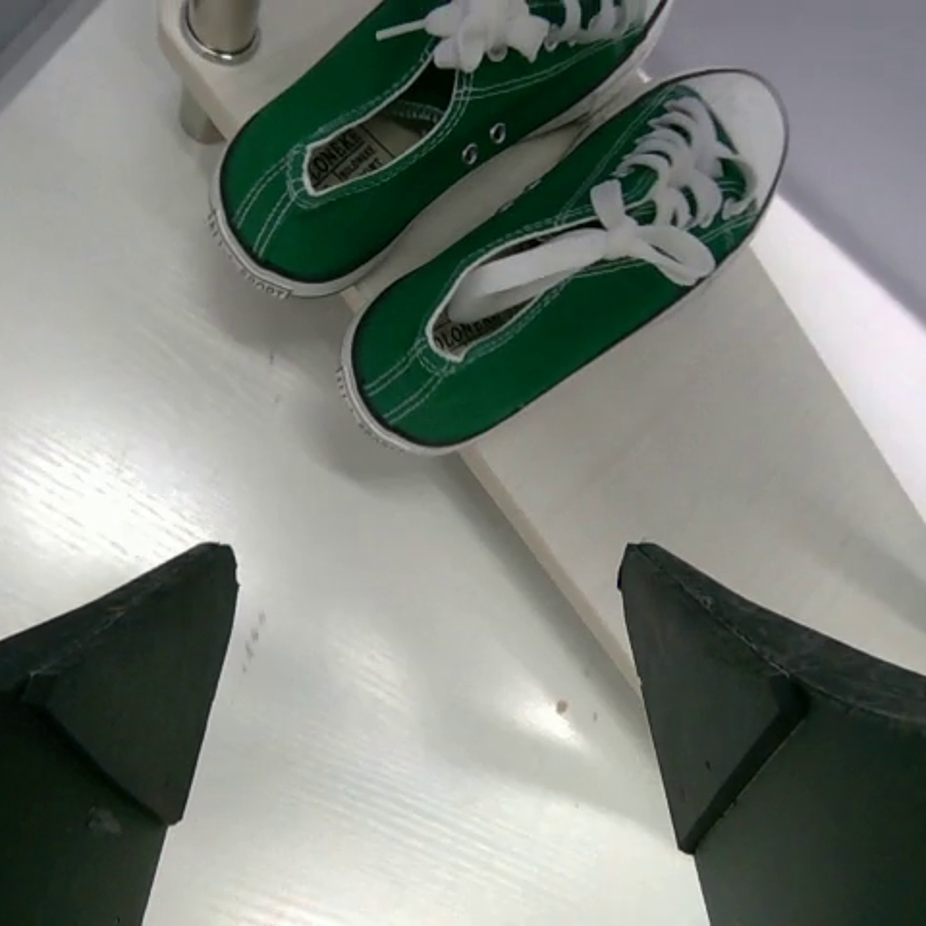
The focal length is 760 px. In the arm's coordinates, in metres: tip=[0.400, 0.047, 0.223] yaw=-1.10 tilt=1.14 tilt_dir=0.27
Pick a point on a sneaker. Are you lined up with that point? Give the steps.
Sneaker: at (658, 197)
Spot straight below the gripper: (256, 598)
Gap right in the picture ≈ 0.115 m
Gap up in the picture ≈ 0.142 m
Picture right, in the arm's axes = (cos(yaw), sin(yaw)) = (cos(-1.10), sin(-1.10)) = (0.454, -0.891)
Picture up, in the arm's axes = (-sin(yaw), cos(yaw)) = (0.891, 0.454)
Move = gap right × picture right + gap up × picture up = 0.115 × (0.454, -0.891) + 0.142 × (0.891, 0.454) = (0.179, -0.038) m
Target = tip + move = (0.400, 0.047) + (0.179, -0.038) = (0.579, 0.009) m
Length of the move = √(0.179² + (-0.038)²) = 0.183 m
Lined up (within 0.02 m)? 0.183 ≥ 0.02, so no
